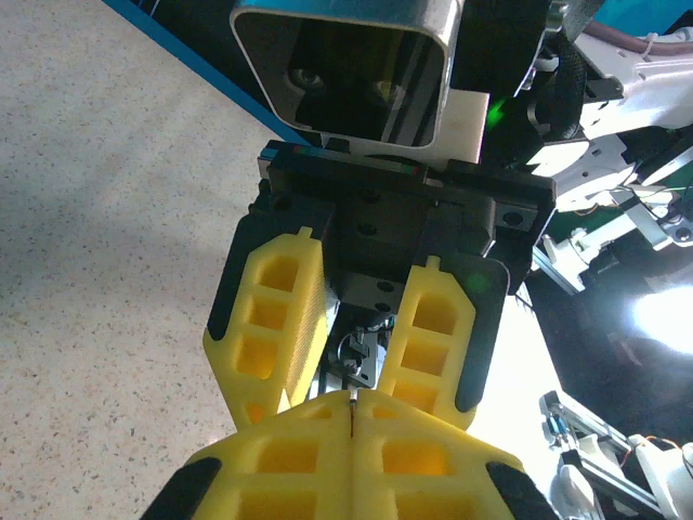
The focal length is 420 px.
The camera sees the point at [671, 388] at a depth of 2.368m.
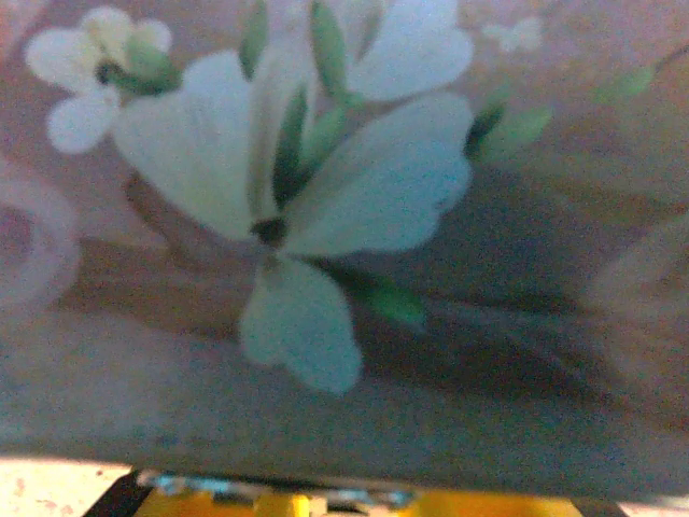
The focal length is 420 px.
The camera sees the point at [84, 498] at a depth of 0.105m.
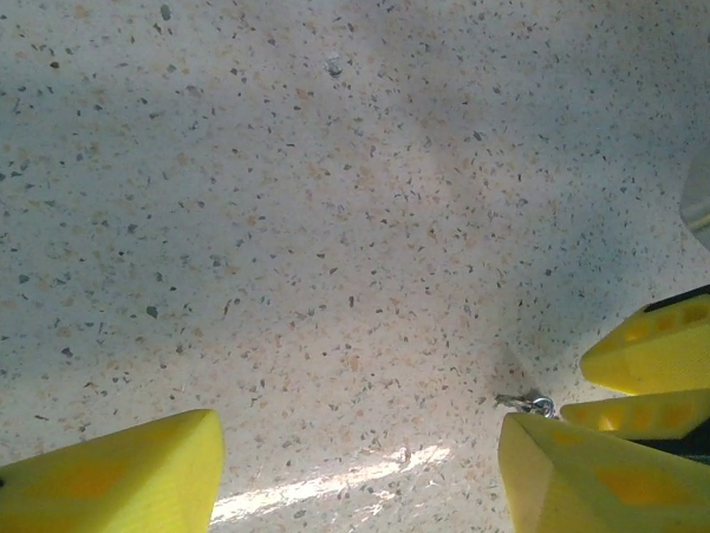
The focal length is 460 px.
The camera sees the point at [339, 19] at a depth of 0.187m.
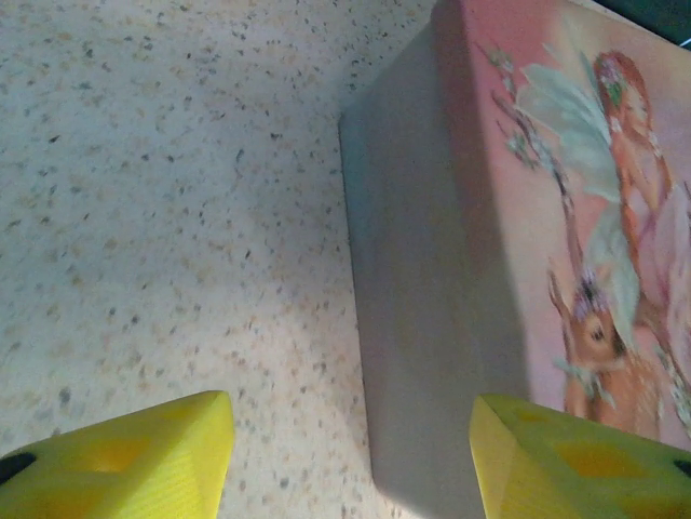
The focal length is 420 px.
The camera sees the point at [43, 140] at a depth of 0.139m.
